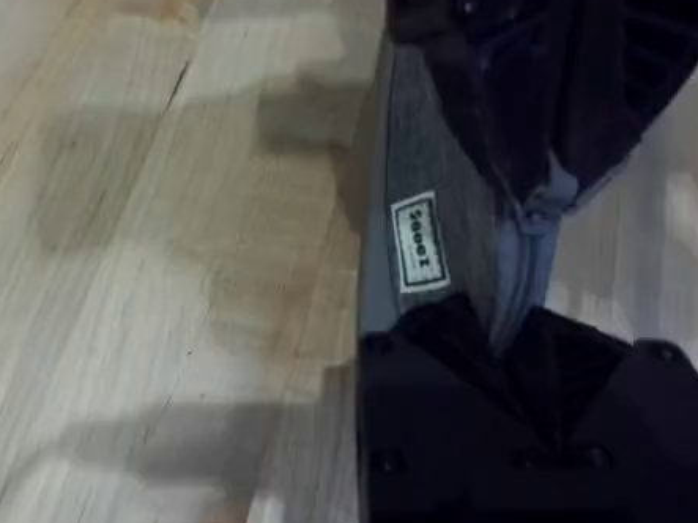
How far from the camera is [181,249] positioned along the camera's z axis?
254 mm

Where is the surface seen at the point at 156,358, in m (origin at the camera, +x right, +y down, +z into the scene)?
(-0.080, 0.040, 0.237)

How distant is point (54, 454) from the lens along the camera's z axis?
220 millimetres

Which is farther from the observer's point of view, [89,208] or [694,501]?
[89,208]

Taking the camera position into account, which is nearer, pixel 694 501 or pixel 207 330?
pixel 694 501

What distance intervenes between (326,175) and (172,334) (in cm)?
10.2

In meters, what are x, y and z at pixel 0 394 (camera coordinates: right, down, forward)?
(-0.138, 0.053, 0.226)

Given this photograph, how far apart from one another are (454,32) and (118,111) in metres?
0.199

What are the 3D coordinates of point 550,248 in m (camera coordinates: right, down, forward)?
(0.063, -0.004, 0.179)

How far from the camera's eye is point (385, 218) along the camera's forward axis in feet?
0.694

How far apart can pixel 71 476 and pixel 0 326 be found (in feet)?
0.225

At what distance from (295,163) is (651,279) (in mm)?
178

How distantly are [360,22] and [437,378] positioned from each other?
22.5 centimetres

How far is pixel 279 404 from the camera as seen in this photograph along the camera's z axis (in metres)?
0.236

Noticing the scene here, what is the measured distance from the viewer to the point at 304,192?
270 millimetres

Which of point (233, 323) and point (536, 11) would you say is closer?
point (536, 11)

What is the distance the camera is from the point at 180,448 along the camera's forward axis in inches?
8.90

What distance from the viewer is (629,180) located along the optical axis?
29.1cm

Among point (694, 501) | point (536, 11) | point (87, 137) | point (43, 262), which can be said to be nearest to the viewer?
point (694, 501)

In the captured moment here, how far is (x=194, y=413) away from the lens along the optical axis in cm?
23.1

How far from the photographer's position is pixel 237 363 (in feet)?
0.786

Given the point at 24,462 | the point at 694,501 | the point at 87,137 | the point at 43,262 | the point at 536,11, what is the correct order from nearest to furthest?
the point at 694,501 < the point at 536,11 < the point at 24,462 < the point at 43,262 < the point at 87,137

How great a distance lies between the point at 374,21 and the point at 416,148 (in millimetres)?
137
